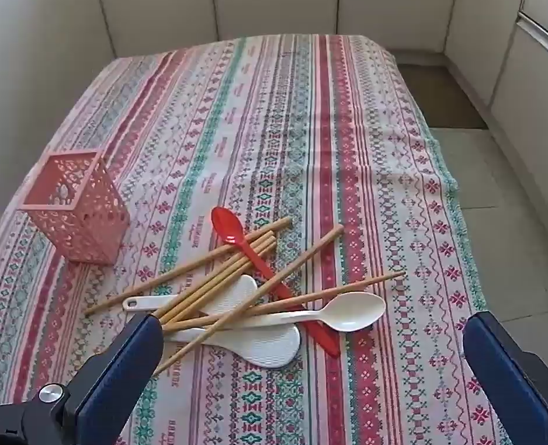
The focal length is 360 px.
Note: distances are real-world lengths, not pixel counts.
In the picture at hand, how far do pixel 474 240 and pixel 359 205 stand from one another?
18.93 inches

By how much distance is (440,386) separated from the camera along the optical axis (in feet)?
0.85

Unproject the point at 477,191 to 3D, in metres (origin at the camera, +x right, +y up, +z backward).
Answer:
(0.506, 0.075, -0.792)

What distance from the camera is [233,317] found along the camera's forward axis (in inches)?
11.71

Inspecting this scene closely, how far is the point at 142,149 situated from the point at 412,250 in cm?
37.6

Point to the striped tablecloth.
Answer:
[269, 431]

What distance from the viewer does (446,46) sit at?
1056 mm

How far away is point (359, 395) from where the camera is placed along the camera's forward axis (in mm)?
264

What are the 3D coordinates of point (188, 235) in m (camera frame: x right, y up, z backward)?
(-0.090, -0.014, -0.373)

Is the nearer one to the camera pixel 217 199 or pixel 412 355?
pixel 412 355

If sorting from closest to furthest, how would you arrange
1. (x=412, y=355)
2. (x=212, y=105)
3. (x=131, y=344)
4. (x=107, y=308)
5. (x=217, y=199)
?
(x=131, y=344), (x=412, y=355), (x=107, y=308), (x=217, y=199), (x=212, y=105)

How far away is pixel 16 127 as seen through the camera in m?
0.66

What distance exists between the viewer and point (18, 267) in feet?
1.17

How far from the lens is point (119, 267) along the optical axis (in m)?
0.36

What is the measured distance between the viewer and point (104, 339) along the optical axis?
12.05 inches

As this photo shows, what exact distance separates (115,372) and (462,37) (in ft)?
4.05

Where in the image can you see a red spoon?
[233,227]

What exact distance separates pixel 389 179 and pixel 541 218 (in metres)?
0.60

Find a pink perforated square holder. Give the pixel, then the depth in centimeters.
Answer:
(79, 205), 28.9 centimeters

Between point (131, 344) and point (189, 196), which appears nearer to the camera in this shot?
point (131, 344)
